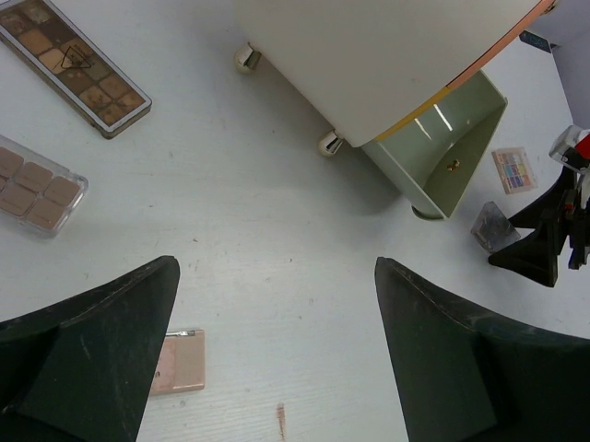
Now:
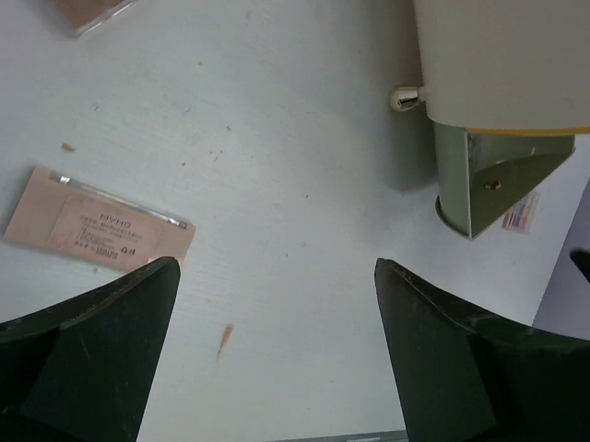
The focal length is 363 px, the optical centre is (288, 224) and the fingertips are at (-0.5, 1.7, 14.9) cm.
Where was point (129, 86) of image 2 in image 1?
[105, 248]
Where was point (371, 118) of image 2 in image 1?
[312, 172]
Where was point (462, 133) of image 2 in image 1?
[377, 144]
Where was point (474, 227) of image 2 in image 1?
[446, 210]
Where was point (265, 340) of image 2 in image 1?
[322, 405]
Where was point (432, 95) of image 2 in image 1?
[341, 129]
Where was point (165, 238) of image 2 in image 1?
[180, 350]
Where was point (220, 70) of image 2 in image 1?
[168, 202]
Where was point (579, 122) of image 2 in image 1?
[434, 88]
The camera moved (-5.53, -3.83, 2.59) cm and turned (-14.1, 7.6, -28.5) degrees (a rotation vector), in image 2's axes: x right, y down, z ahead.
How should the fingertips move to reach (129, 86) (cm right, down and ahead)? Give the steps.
In image 1: (105, 248)
Lens distortion: small
Without the rotation = (105, 248) rotated by (14.1, -7.6, 28.5) degrees = (67, 44)
Shift in x = 67 - 129 = -62 px
Pixels from centre = 67 - 288 = -221 px
Depth = (focal length * move right - pixels from centre * move ahead) / shift = (363 * (-5.53) - (-221) * 2.59) / (-62) = (-2007.39 - (-572.39)) / (-62) = -1435 / (-62) = 23.1 cm
Right of the camera: about -10.2 cm
Down from the camera: about -9.0 cm
From the fingertips = (right, down, depth) - fingertips = (-10.2, -9.0, 23.1) - (-0.5, 1.7, 14.9) = (-9.7, -10.7, 8.2) cm
Between the fingers? no
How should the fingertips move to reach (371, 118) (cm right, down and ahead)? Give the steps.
In image 1: (312, 172)
Lens distortion: small
Without the rotation = (312, 172) rotated by (14.1, -7.6, 28.5) degrees = (312, 87)
Shift in x = 312 - 371 = -59 px
Pixels from centre = 312 - 288 = 24 px
Depth = (focal length * move right - pixels from centre * move ahead) / shift = (363 * (-5.53) - 24 * 2.59) / (-59) = (-2007.39 - 62.16) / (-59) = -2069.55 / (-59) = 35.1 cm
Right of the camera = (x - centre x) * depth / focal length = (371 - 288) * 35.1 / 363 = 8.0 cm
Down from the camera = (y - centre y) * depth / focal length = (118 - 224) * 35.1 / 363 = -10.2 cm
From the fingertips = (right, down, depth) - fingertips = (8.0, -10.2, 35.1) - (-0.5, 1.7, 14.9) = (8.5, -11.9, 20.2) cm
Between the fingers? no
